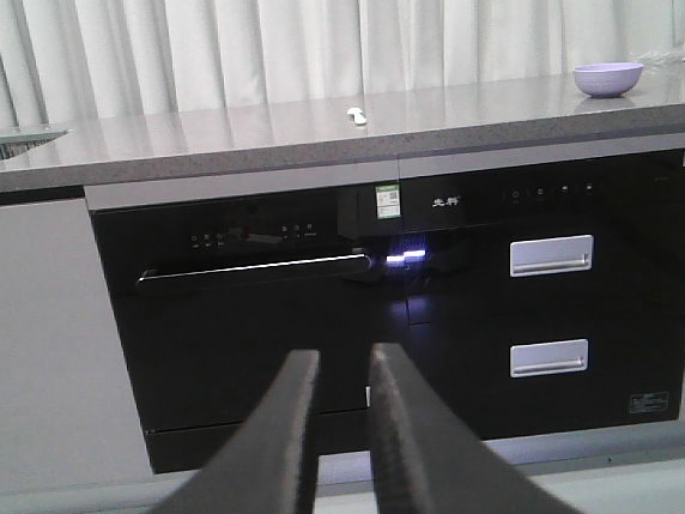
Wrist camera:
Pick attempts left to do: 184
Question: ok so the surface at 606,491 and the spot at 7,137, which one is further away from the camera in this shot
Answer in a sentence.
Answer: The farther one is the spot at 7,137.

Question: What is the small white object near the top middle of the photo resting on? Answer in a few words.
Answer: The grey countertop

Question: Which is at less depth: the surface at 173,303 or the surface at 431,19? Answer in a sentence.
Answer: That would be the surface at 173,303.

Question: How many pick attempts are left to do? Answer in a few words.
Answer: 184 pick attempts

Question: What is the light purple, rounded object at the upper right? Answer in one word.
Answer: Bowl

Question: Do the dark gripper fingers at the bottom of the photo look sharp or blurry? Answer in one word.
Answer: Blurry

